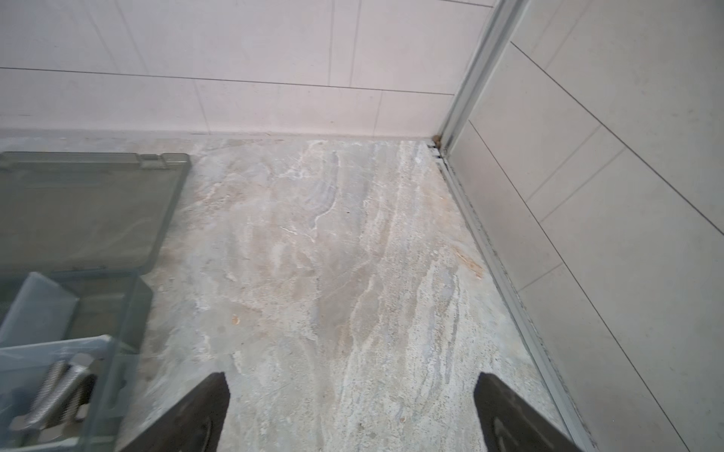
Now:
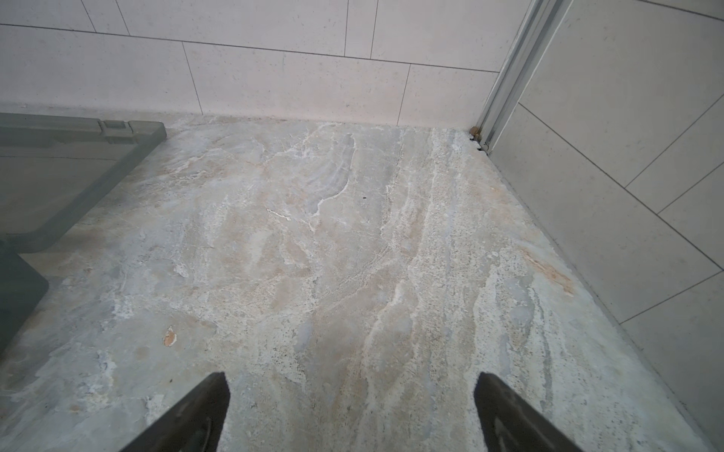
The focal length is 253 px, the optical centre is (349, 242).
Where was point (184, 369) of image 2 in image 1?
[248, 337]
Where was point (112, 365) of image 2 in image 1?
[207, 337]
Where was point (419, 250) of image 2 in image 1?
[385, 252]
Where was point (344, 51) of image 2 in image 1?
[328, 82]
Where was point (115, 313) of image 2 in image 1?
[198, 307]
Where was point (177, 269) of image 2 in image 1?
[228, 276]
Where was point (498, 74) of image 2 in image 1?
[453, 95]
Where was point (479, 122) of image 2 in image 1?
[440, 132]
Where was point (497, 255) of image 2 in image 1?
[437, 253]
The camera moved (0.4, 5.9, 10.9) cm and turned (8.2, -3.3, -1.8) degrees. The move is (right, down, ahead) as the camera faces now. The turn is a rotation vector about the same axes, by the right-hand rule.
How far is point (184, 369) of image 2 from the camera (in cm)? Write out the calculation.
In image 1: (248, 337)
Lens distortion: small, but non-square pixels can throw off triangulation
Depth ≈ 15.6 cm
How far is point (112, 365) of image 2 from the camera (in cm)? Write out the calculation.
In image 1: (207, 337)
Lens distortion: small, but non-square pixels can throw off triangulation
Depth ≈ 15.4 cm
